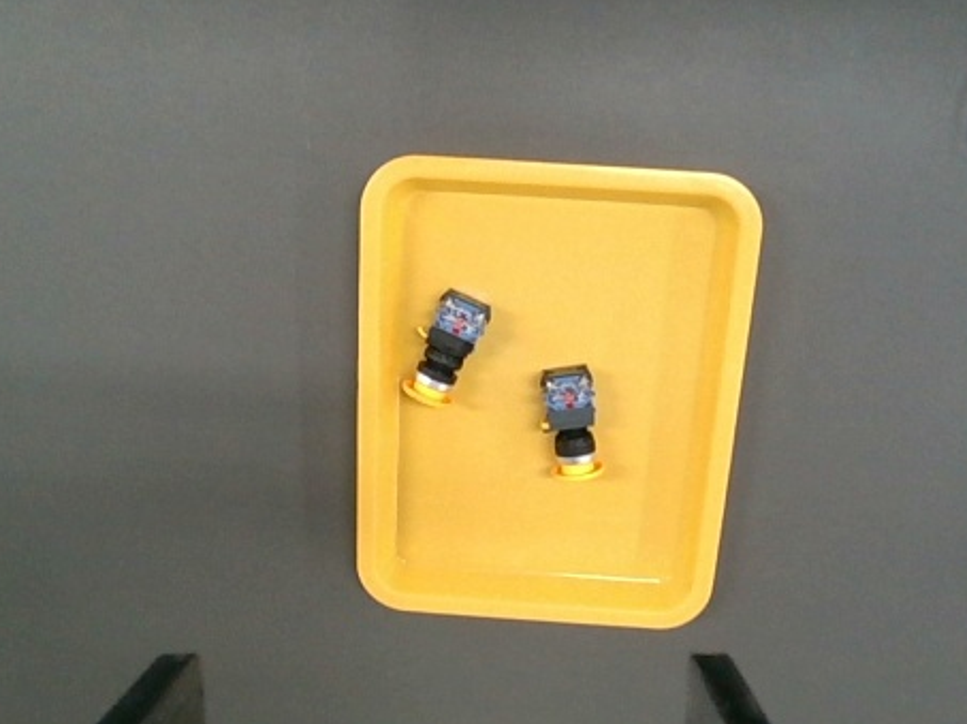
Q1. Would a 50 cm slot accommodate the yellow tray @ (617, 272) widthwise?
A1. yes

